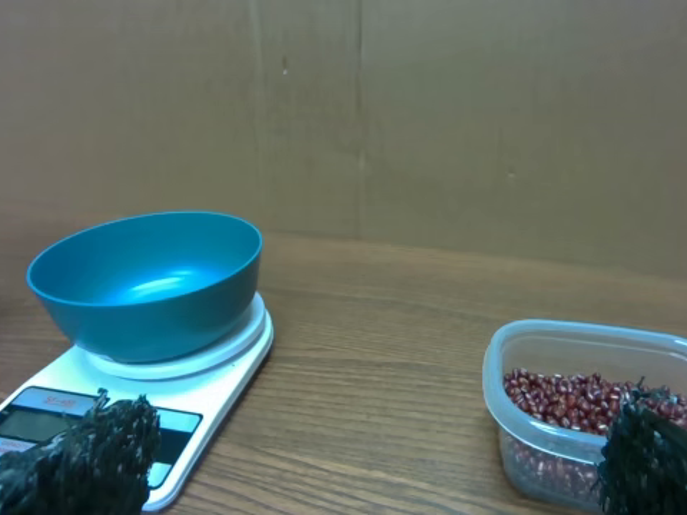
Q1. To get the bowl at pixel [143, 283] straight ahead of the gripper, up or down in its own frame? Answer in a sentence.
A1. In the gripper's frame, pointing straight at the bowl at pixel [143, 283] requires the gripper to move down.

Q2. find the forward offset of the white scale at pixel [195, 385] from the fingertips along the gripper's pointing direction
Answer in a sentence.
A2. The fingertips would draw level with the white scale at pixel [195, 385] after a forward move of 19.7 cm.

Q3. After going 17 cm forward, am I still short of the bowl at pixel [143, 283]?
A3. yes

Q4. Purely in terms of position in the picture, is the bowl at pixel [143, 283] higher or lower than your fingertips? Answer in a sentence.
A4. In the picture, the bowl at pixel [143, 283] appears higher than the fingertips.

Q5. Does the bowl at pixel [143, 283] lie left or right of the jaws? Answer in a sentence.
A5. To grasp the bowl at pixel [143, 283], the jaws have to slide left.

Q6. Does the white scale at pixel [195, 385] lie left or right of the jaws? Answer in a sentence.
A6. Measured against the claw, the white scale at pixel [195, 385] lies left.

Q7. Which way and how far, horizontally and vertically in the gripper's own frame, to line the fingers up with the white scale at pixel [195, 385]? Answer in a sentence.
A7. The alignment correction needed for the white scale at pixel [195, 385] in gripper coordinates is 14.2 cm to the left and 15.8 cm down.

